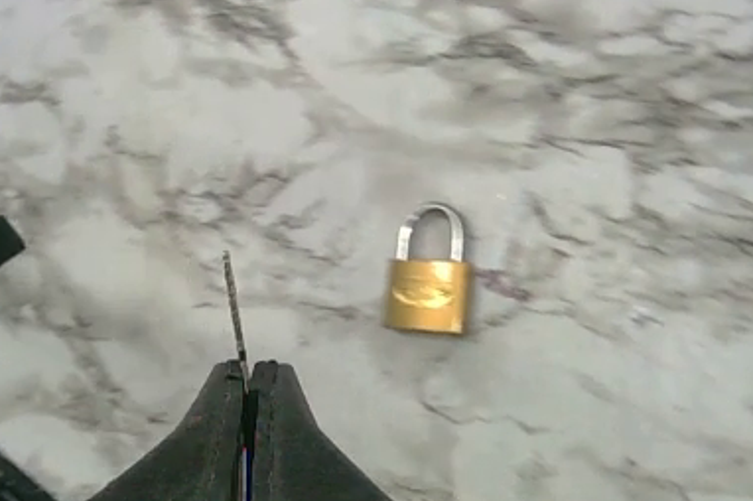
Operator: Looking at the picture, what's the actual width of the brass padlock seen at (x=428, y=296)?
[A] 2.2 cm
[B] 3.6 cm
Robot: B
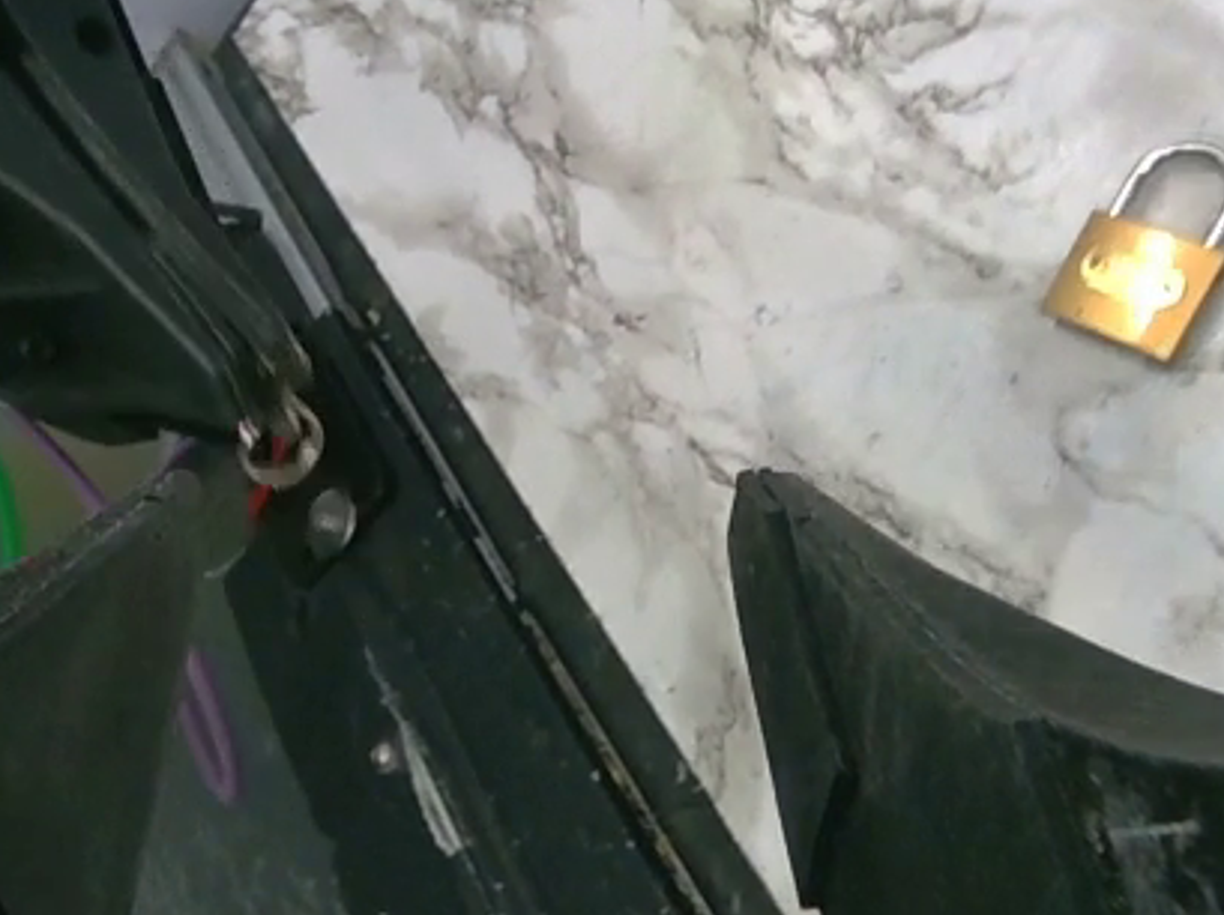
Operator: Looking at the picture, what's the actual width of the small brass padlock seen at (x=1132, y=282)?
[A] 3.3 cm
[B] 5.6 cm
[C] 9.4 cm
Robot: A
